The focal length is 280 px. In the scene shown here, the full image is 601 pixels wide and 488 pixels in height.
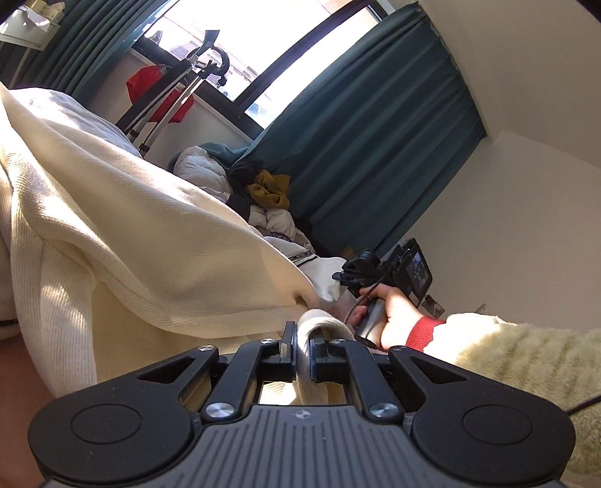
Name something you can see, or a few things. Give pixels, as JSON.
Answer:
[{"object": "cream garment", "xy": [124, 240]}]

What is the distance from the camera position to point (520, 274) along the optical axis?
139.8cm

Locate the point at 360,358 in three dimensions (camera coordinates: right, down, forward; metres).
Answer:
(0.020, 0.033, 0.090)

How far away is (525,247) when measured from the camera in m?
1.44

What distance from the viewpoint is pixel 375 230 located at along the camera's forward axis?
6.924 ft

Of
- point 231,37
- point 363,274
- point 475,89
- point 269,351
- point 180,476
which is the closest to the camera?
point 180,476

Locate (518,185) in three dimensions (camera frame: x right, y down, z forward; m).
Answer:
(1.669, -0.593, 1.630)

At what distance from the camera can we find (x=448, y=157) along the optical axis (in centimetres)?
196.2

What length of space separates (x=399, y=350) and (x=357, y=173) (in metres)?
1.83

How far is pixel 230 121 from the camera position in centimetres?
142.4

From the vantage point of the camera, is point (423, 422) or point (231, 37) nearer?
point (423, 422)

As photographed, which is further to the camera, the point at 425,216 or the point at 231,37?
the point at 425,216

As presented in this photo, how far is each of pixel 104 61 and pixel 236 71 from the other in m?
0.81

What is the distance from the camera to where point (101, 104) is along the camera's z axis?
1.04 m

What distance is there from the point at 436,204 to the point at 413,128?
2.186ft

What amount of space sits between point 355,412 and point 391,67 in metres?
2.02

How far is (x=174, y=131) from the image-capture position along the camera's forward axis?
1.28m

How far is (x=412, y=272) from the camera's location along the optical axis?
428mm
